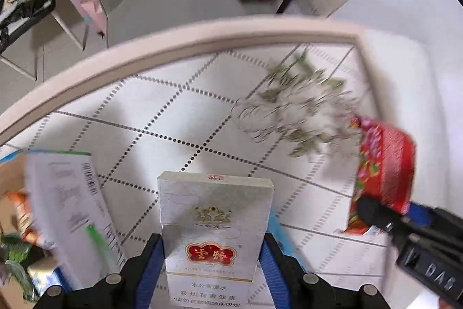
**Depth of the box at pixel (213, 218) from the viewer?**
In this image, the depth of the box at pixel (213, 218) is roughly 10.3 centimetres.

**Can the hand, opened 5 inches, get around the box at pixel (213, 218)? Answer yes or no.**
Yes

